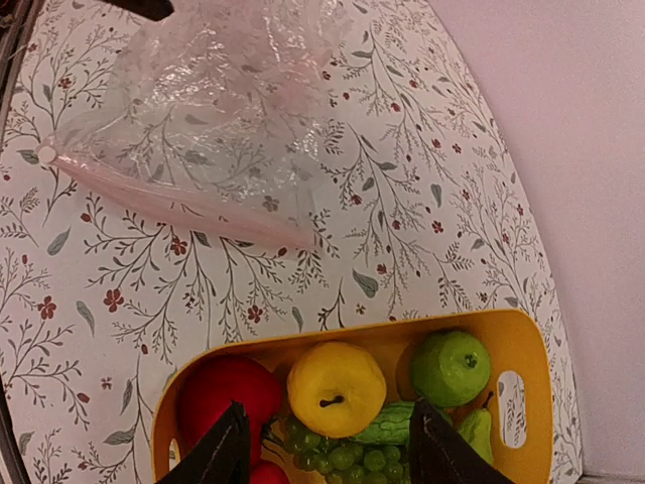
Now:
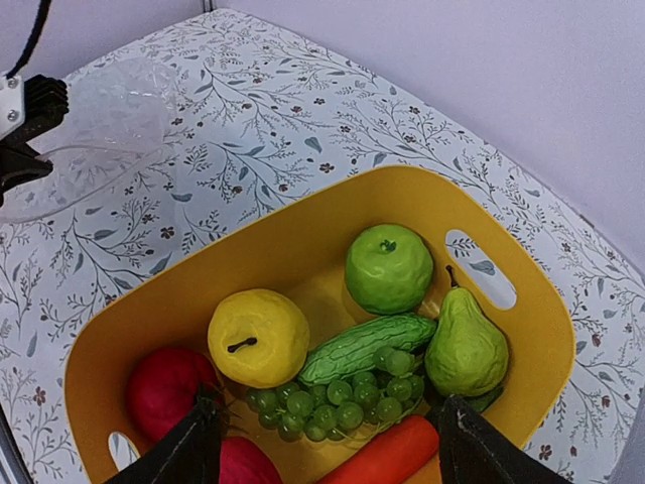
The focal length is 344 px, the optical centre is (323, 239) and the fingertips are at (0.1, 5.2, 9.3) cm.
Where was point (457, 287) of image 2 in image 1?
[486, 410]
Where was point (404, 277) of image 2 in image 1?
[468, 394]
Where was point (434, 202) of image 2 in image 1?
[521, 348]
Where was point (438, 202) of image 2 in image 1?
[524, 349]
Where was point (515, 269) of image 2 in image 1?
[536, 424]
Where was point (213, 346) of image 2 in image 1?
[299, 385]
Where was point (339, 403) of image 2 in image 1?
[371, 470]
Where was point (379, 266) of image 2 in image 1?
[455, 374]
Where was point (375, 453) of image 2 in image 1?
out of view
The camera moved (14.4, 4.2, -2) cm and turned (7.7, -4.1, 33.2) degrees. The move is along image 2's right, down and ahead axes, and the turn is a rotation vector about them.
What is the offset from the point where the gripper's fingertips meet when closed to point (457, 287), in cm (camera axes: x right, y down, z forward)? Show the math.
Same point in image 1: (486, 410)
Lens distortion: too large to triangulate
Depth by eye ~ 27.4 cm
Right of the camera ~ 11.3 cm
Down from the camera ~ 4.1 cm
From the fingertips = (right, down, depth) - fingertips = (11.3, 4.1, 27.4) - (0.1, 5.2, 9.3) = (11.2, -1.1, 18.1) cm
Between the fingers? no
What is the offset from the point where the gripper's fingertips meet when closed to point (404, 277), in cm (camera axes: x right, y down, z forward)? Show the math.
Same point in image 1: (468, 394)
Lens distortion: too large to triangulate
Depth by eye ~ 25.7 cm
Right of the camera ~ 6.2 cm
Down from the camera ~ 2.9 cm
From the fingertips = (right, down, depth) - fingertips = (6.2, 2.9, 25.7) - (0.1, 5.2, 9.3) = (6.1, -2.3, 16.4) cm
Between the fingers? no
